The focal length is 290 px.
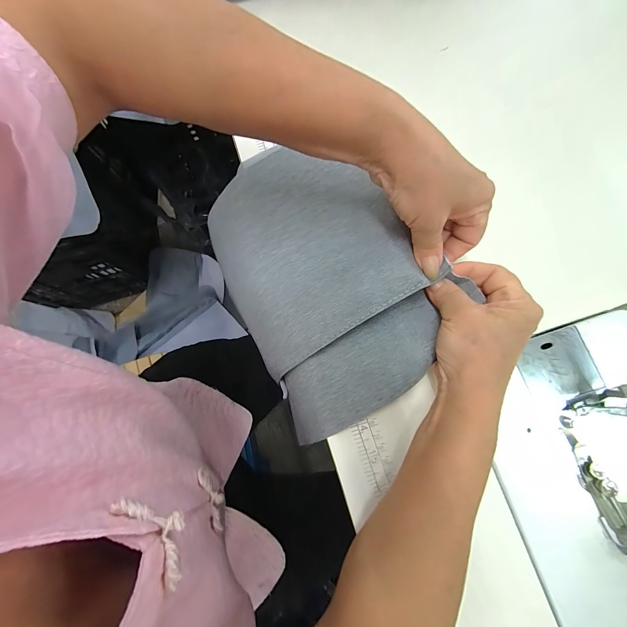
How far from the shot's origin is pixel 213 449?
37.6 centimetres

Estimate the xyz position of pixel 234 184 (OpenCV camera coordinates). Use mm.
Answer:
(-79, -128, 284)

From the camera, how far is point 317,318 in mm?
235

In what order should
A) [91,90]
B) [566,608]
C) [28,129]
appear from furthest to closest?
[566,608] > [91,90] > [28,129]

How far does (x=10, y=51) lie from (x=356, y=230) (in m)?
0.209

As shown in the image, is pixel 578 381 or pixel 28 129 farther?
pixel 578 381

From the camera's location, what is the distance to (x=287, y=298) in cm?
25.2

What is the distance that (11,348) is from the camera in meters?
0.128

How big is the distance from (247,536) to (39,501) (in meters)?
0.289

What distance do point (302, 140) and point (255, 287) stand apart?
0.434 feet

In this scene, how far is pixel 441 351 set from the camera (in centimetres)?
19.6

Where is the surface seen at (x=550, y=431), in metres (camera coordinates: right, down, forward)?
(0.197, 0.099, 0.239)

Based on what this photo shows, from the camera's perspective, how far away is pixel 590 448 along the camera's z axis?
0.230m

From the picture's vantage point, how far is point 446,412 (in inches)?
7.51

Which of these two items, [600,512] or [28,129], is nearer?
[28,129]

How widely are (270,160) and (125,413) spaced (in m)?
0.248

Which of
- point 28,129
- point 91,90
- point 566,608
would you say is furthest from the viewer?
point 566,608

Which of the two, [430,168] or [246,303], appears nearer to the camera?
[430,168]

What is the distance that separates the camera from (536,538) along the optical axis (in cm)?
22.5

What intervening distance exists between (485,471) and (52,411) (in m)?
0.254

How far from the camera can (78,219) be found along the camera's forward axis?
1.262ft

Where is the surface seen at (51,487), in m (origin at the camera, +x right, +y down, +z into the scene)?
(-0.133, 0.088, 0.146)

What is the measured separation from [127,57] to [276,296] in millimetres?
171
